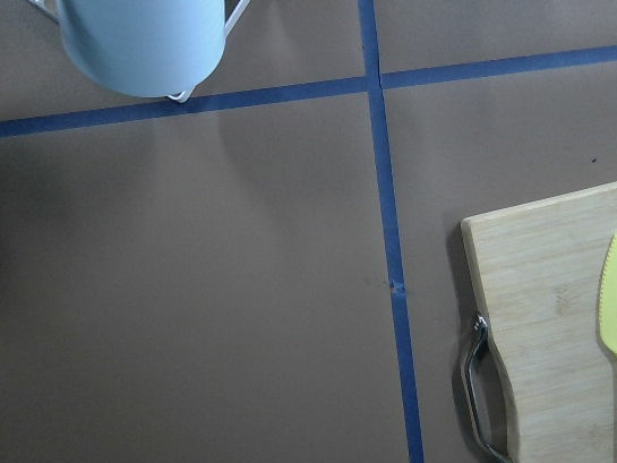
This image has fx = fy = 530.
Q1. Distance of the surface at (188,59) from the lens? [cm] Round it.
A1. 23 cm

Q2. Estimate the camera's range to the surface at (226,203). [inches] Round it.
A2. 13 in

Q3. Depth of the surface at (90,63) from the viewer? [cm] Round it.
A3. 23 cm

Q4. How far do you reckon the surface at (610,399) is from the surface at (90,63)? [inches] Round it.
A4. 14 in

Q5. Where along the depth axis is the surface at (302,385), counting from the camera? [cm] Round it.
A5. 35 cm

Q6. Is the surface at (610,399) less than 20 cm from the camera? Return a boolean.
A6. False

